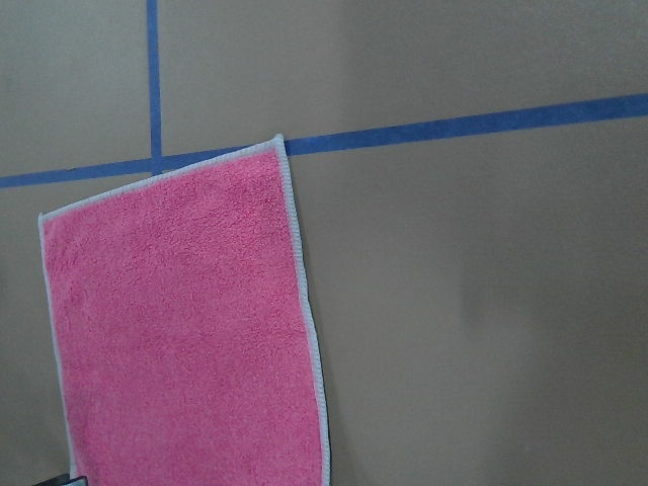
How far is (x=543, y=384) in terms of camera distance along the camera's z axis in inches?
9.13

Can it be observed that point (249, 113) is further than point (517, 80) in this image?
Yes

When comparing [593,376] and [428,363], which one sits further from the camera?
[428,363]

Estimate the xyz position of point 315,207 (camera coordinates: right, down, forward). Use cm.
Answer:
(-0.5, -2.1, 28.7)

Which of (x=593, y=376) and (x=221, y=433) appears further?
(x=221, y=433)

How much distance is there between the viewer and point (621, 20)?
0.710 feet

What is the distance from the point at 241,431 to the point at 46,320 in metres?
0.212

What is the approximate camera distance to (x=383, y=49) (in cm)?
26.7

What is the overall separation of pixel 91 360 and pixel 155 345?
7.1 cm

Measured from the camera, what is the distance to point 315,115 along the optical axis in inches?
11.26

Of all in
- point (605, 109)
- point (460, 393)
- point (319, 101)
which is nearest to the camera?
point (605, 109)

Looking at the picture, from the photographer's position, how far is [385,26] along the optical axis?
266 millimetres

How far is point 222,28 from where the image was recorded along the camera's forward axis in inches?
12.44

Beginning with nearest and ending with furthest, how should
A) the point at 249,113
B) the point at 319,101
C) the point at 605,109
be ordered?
the point at 605,109
the point at 319,101
the point at 249,113

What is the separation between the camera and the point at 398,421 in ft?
0.868

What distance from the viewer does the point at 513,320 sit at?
0.779 feet

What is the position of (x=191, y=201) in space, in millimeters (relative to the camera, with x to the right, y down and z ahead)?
(-92, -27, 326)

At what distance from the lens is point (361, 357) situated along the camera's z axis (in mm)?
274

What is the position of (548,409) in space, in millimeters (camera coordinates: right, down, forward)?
(111, 83, 231)

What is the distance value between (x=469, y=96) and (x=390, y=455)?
0.667ft

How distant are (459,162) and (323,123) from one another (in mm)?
86

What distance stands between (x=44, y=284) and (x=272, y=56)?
27.7 cm

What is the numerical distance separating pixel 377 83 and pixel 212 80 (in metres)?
0.121
